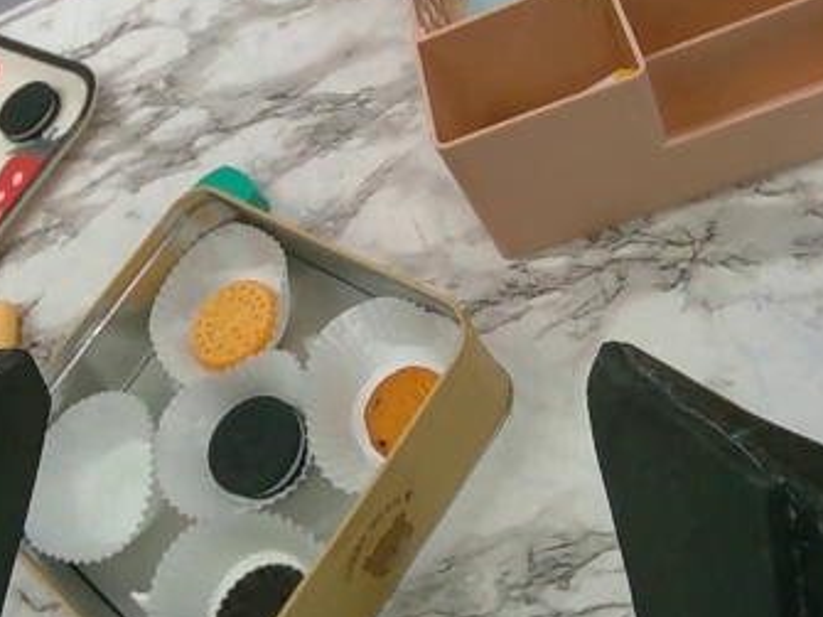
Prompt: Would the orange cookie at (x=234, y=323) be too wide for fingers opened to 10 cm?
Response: no

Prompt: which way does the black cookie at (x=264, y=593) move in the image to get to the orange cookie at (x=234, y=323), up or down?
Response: up

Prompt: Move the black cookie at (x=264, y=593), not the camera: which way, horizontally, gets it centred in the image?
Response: right

